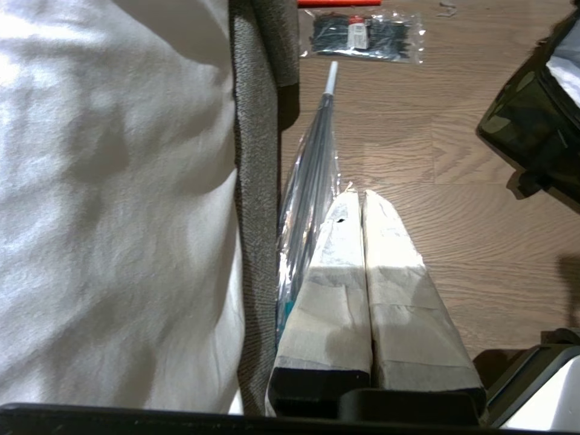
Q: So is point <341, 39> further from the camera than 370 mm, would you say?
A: yes
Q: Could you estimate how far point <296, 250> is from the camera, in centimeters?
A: 54.5 cm
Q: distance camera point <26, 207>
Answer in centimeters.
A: 13.4 cm
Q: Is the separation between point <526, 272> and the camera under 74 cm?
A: yes
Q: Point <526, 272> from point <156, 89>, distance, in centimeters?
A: 57.5 cm
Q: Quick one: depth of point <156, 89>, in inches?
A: 8.2 in
